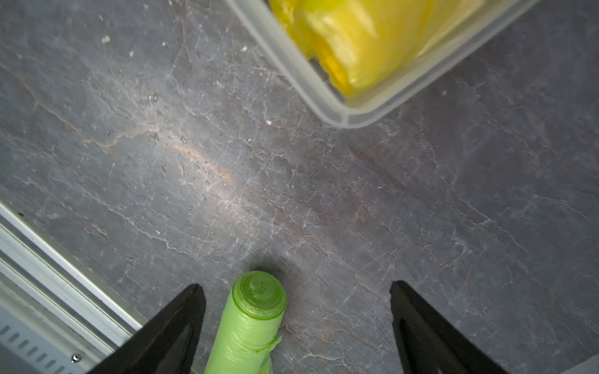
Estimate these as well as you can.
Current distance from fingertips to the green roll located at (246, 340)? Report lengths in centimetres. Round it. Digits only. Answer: 11
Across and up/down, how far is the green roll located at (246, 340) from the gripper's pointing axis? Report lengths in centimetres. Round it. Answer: 4 to the left and 9 down
